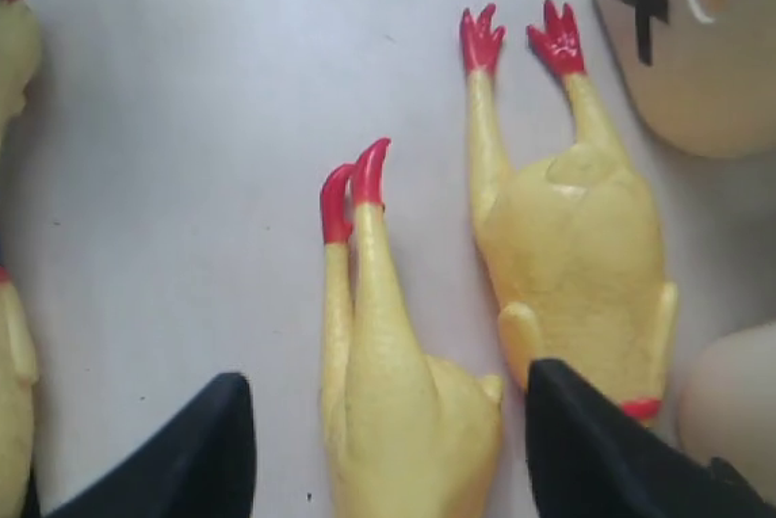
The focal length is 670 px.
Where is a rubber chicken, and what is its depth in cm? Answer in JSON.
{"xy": [565, 227], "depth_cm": 28.8}
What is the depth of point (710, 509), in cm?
7.1
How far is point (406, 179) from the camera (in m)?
0.356
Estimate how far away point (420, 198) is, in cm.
35.3
